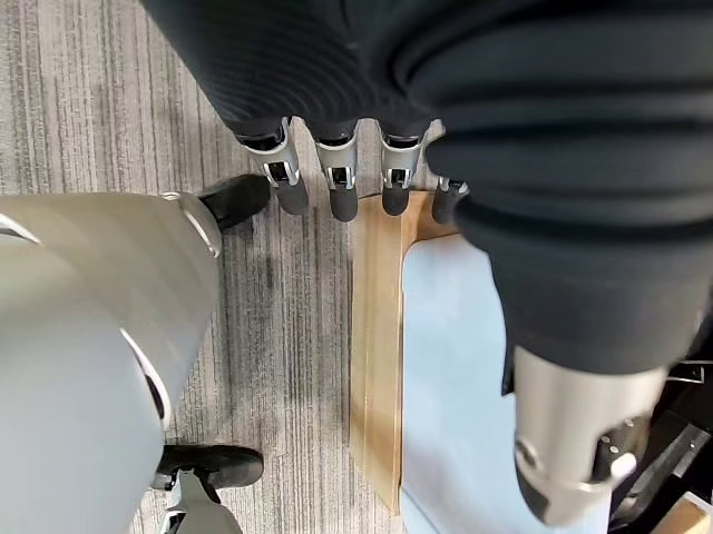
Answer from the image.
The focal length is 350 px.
Tell me the distance from the viewpoint to the spot at (651, 144). I need it in millimeters. Its depth is about 43 mm.
Give me the depth of the spot at (345, 284). I need it in millimeters. Estimated at 654 mm.
What's the depth of the spot at (269, 248) in this frame in millimeters? 596 mm.
How much distance separates the camera from the spot at (115, 104) in millimeters? Roughly 504 mm.
